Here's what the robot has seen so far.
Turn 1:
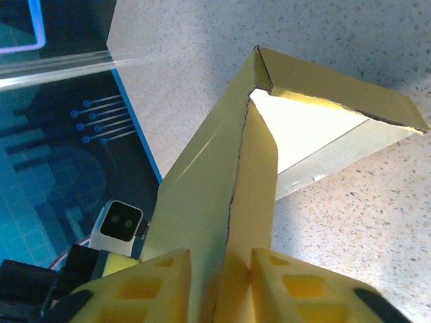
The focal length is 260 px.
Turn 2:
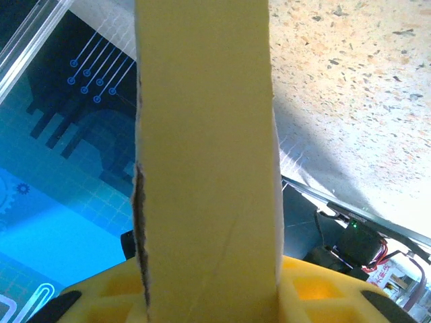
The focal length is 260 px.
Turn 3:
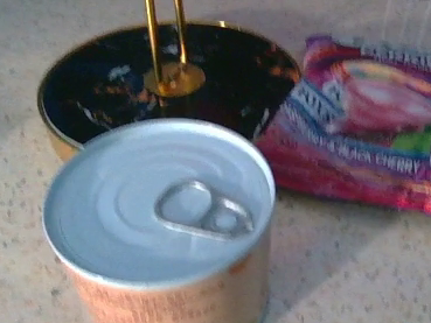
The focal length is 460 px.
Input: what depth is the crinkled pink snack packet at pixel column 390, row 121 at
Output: Estimated at 0.221m.
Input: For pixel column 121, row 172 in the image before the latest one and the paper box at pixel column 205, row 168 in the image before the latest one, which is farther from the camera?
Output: Probably pixel column 121, row 172 in the image before the latest one.
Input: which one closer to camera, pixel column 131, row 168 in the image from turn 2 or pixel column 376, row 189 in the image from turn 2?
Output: Pixel column 376, row 189 in the image from turn 2 is nearer the lens.
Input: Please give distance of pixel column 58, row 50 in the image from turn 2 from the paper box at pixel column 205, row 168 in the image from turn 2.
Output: Straight line: 0.752m.
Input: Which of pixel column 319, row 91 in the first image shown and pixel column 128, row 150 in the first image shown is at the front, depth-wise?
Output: Pixel column 319, row 91 in the first image shown.
